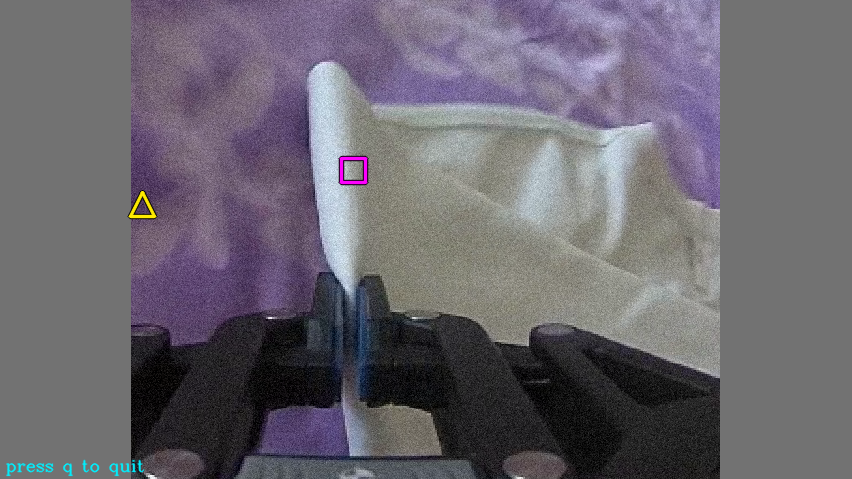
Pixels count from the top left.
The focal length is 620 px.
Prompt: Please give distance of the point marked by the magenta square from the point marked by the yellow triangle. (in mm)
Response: ~61 millimeters

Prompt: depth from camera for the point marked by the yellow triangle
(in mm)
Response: ~157 millimeters

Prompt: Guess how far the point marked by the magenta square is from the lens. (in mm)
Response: ~176 millimeters

